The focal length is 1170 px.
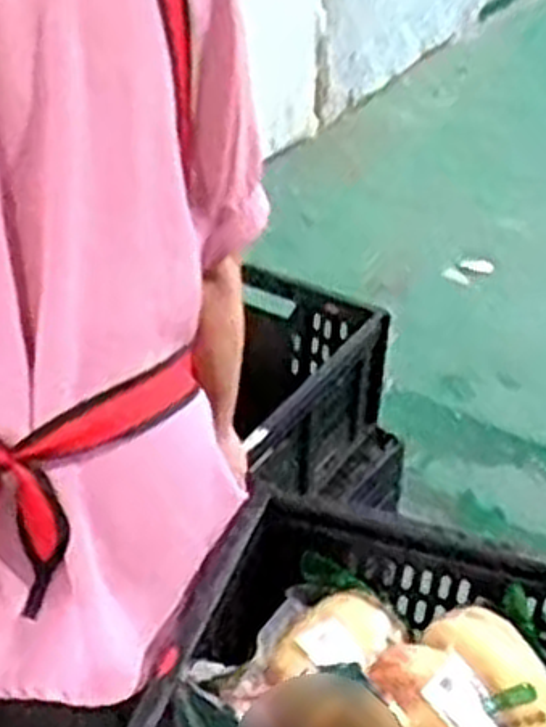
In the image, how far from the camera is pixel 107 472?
76.2 cm

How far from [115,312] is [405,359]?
182.4 cm

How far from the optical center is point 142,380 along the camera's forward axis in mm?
791

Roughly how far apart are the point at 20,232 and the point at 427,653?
0.381 metres

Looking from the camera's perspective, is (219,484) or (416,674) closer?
(416,674)

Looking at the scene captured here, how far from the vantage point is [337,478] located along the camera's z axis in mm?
1640

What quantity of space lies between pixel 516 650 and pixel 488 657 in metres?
0.022

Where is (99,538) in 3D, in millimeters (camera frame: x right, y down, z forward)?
(-113, 113, 752)

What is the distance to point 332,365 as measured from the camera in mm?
1564

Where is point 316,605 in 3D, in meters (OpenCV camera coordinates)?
(0.033, 0.182, 0.864)

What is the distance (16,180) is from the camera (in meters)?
0.716

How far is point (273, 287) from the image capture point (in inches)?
64.17

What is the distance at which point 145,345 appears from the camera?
79.2 cm

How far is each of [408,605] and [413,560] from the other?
0.040 meters

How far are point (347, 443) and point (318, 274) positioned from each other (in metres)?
1.297

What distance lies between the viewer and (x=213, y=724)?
759 mm

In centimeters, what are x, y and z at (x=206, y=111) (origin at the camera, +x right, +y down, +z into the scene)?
(-4.7, -17.8, 88.4)

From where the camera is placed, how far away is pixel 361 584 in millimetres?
896

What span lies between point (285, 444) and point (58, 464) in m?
0.757
